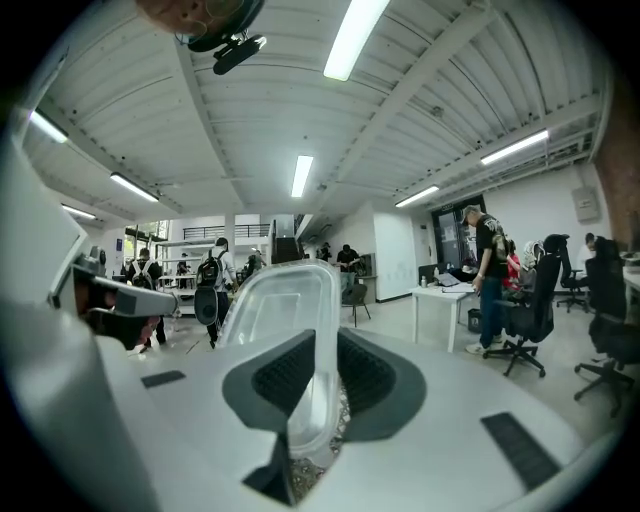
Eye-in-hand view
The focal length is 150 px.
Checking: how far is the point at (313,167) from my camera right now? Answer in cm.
about 250.4 cm
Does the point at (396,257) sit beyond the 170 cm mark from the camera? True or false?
true
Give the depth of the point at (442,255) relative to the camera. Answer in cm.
about 422.5 cm
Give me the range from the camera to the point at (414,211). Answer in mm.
about 4265 mm
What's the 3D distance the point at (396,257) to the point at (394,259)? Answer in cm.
about 9.5 cm
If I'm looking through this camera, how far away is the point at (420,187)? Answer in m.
about 3.042 m
